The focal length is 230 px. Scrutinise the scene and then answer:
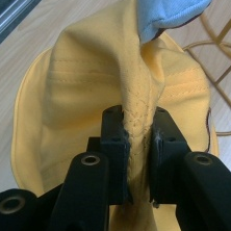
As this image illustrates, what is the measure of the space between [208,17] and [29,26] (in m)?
0.32

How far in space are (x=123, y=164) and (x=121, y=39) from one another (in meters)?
0.05

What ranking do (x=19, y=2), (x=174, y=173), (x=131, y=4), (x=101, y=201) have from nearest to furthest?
(x=101, y=201) < (x=174, y=173) < (x=131, y=4) < (x=19, y=2)

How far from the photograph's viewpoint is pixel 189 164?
7.1 centimetres

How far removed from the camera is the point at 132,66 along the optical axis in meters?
0.09

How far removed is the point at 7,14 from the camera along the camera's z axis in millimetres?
1177

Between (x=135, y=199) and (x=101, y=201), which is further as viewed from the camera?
(x=135, y=199)

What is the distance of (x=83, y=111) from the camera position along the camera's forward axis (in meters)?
0.14

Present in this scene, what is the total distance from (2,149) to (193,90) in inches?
11.96

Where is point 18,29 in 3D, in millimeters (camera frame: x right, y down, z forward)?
(-174, -154, 401)

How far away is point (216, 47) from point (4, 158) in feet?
1.24

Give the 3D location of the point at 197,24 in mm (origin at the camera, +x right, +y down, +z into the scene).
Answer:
(140, -156, 388)

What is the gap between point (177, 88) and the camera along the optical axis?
138mm

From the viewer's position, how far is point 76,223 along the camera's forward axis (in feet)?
0.16

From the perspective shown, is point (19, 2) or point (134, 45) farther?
point (19, 2)

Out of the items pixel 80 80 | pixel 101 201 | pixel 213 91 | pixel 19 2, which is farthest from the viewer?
pixel 19 2

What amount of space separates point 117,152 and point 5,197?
0.04 metres

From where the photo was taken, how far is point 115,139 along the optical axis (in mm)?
81

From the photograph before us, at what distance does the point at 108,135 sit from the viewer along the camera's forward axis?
8.3 centimetres

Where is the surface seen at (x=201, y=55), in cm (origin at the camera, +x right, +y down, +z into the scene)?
(14.0, -9.7, 37.0)

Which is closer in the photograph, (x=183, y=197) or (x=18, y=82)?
(x=183, y=197)

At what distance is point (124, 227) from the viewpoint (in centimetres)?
9.3

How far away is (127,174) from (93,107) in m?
0.06
